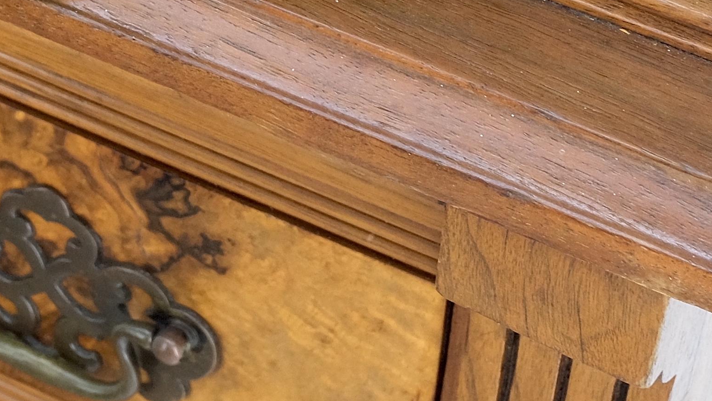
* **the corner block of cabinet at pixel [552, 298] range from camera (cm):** 53.6
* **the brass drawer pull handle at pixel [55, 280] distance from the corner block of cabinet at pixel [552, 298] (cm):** 14.5
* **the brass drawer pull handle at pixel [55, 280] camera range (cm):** 63.6
